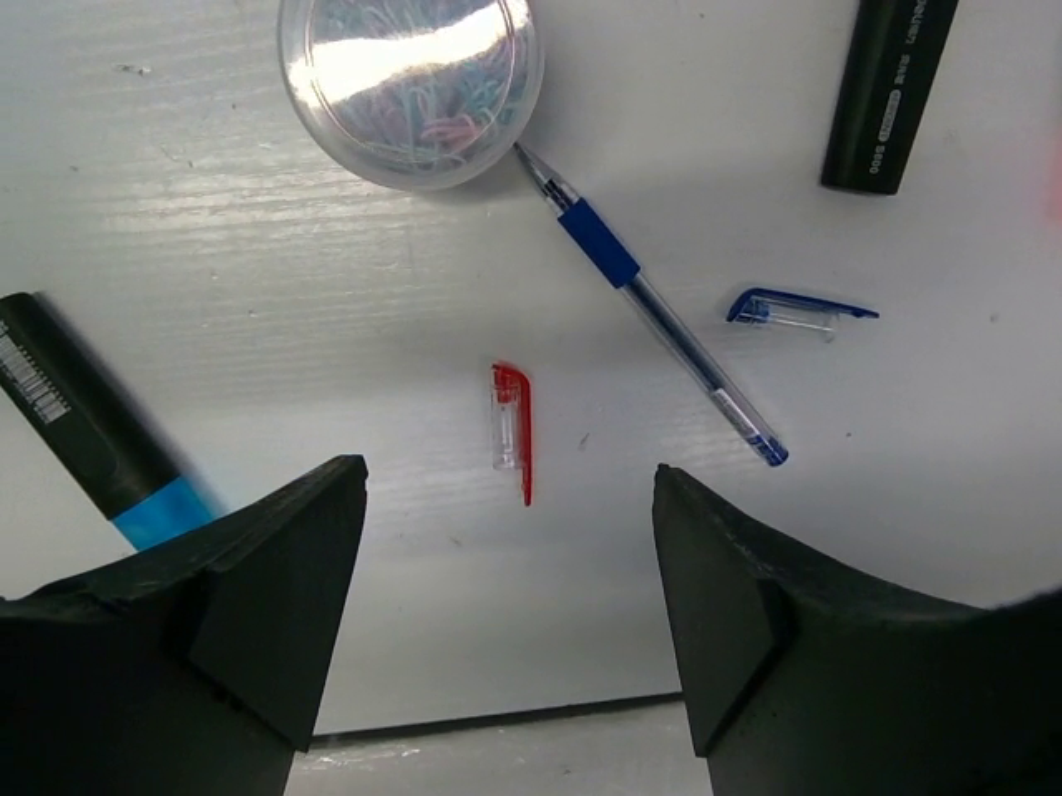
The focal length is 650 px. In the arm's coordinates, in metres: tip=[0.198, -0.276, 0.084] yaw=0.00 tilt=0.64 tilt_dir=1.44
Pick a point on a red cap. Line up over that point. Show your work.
Red cap: pixel (513, 431)
Going straight down, the gripper lands at: (494, 402)
Error right in the image ≈ 0.006 m
Error up in the image ≈ -0.010 m
Image right, in the arm's axes = (cos(yaw), sin(yaw)) = (cos(0.00), sin(0.00)) = (1.000, 0.000)
Image up, in the arm's axes = (-sin(yaw), cos(yaw)) = (0.000, 1.000)
Move = error right * image right + error up * image up = 0.006 * (1.000, 0.000) + (-0.010) * (0.000, 1.000) = (0.006, -0.010) m
Target = tip + move = (0.198, -0.276) + (0.006, -0.010) = (0.204, -0.286) m
Distance to move = sqrt(0.006^2 + (-0.010)^2) = 0.012 m
Lined up to begin with (within 0.02 m)? 0.012 < 0.02, so yes
